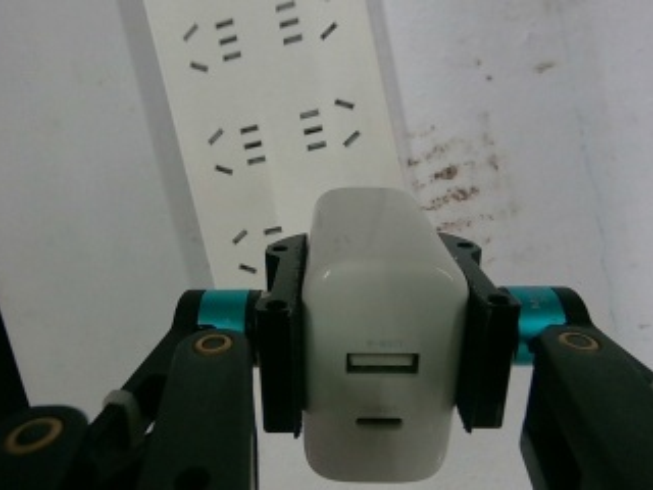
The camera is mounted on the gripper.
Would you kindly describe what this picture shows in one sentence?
A black gripper with teal parts holds a white charger above a pale surface with brown specks, where a long white panel with dark slots lies.

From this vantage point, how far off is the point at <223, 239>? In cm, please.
18.6 cm.

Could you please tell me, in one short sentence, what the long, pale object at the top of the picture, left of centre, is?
It looks like a white power strip with groups of dark slots.

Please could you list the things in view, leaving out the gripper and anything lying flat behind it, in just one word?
Charger

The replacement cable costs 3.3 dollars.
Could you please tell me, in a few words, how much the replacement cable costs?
3.3 dollars

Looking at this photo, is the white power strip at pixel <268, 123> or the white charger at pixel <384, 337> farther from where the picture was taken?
The white power strip.

